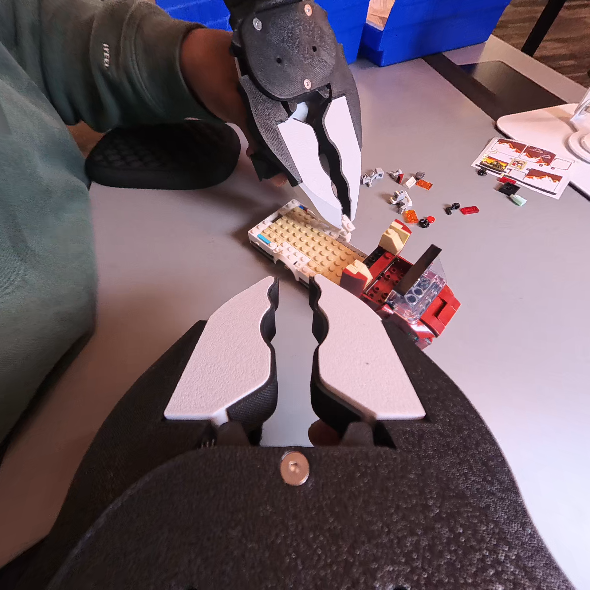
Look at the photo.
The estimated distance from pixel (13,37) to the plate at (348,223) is 37.6 cm.
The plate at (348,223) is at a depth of 22.0 cm.
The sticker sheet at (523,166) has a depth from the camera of 30.6 cm.
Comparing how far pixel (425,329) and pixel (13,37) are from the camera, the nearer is pixel (425,329).
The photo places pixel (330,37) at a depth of 17.3 cm.
